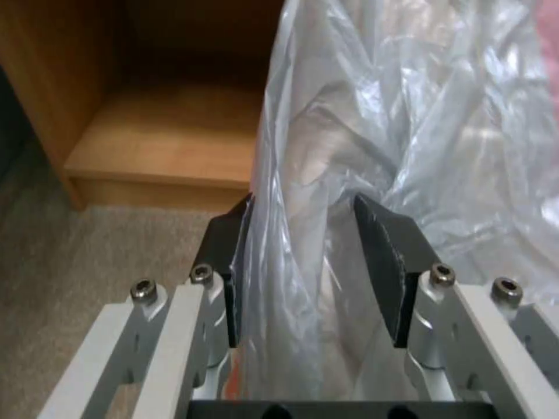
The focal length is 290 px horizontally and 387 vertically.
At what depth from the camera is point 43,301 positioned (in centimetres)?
37.2

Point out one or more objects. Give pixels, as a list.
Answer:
- film (326,174)

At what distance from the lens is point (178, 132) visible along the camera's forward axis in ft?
1.477

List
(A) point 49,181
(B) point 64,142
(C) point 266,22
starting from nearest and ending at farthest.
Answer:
(B) point 64,142 < (A) point 49,181 < (C) point 266,22

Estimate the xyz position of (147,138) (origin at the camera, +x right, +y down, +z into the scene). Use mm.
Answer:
(-205, -83, 439)

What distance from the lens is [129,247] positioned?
0.421 meters

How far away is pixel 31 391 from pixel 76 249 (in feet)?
0.473

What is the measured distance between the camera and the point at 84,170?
402 mm

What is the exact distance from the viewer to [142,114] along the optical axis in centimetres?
46.6

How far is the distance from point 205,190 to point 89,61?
0.782ft

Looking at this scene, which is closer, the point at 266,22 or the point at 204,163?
the point at 204,163

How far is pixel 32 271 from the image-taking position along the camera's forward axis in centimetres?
39.0

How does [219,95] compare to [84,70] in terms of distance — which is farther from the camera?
[219,95]

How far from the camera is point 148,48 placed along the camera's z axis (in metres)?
0.577

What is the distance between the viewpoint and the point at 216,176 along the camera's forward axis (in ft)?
1.340

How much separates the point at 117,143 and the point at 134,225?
9.7cm

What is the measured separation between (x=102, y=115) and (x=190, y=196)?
18.1cm

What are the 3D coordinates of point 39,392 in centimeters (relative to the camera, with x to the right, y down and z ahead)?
(-27.5, 15.7, 32.3)
